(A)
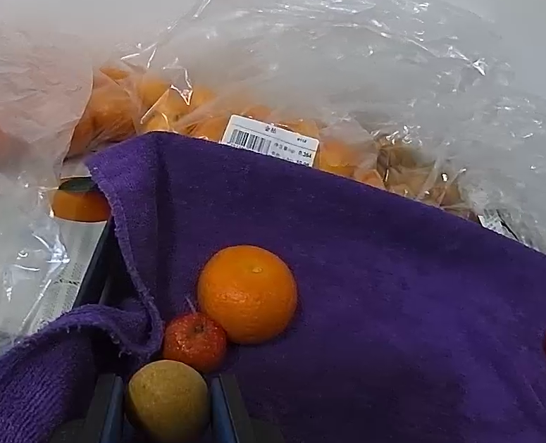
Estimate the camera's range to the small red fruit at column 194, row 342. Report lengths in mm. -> 141
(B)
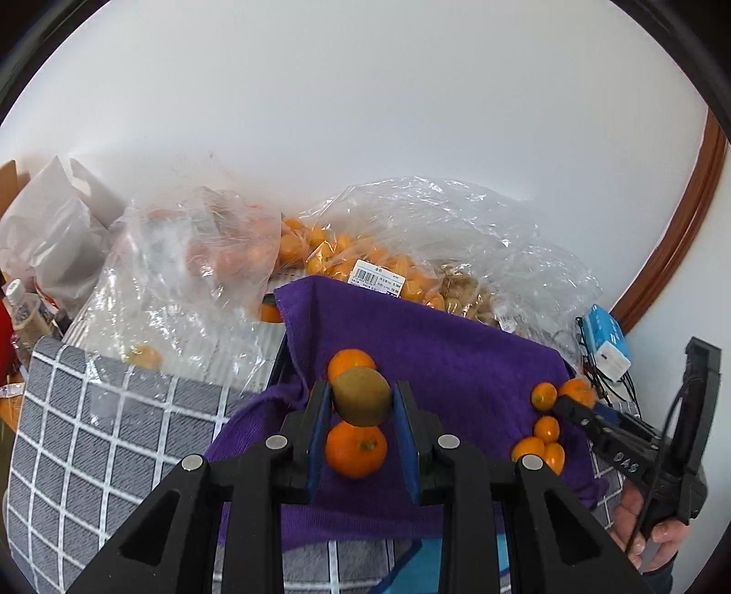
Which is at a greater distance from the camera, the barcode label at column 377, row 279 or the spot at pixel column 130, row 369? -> barcode label at column 377, row 279
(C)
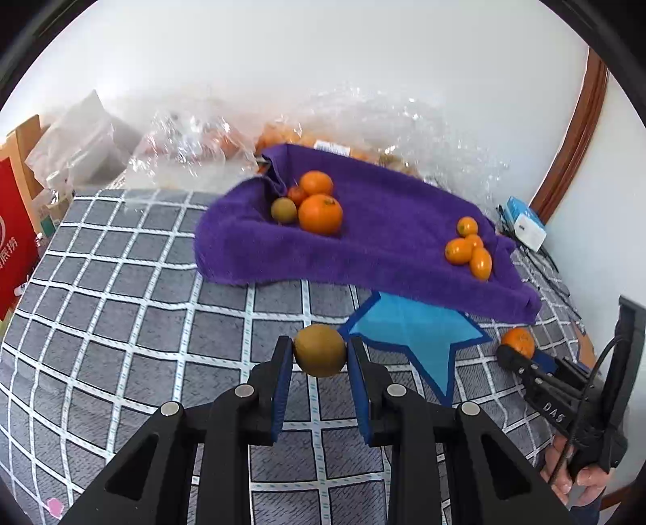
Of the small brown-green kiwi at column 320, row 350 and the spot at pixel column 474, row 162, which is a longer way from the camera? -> spot at pixel column 474, row 162
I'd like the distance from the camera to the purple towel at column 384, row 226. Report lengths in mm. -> 278
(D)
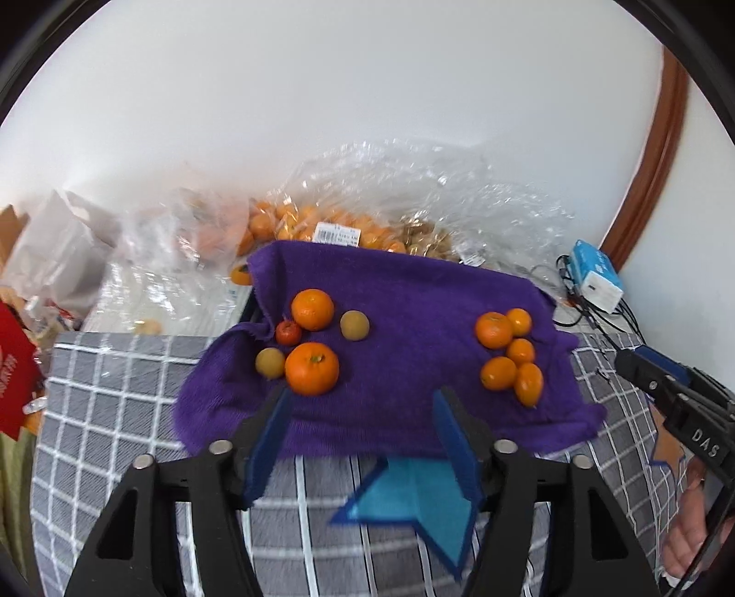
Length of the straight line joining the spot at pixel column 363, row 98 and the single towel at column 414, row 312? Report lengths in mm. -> 296
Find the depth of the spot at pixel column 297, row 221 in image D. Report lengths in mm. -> 336
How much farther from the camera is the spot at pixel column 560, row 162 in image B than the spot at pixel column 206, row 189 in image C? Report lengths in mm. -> 42
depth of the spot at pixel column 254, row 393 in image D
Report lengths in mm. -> 201
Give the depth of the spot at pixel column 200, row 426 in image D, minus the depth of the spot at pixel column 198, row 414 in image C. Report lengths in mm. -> 85
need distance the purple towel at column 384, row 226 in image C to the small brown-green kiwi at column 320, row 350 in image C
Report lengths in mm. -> 207
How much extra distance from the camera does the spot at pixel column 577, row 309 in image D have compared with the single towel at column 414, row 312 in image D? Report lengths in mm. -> 67
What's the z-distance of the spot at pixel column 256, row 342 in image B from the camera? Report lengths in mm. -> 198
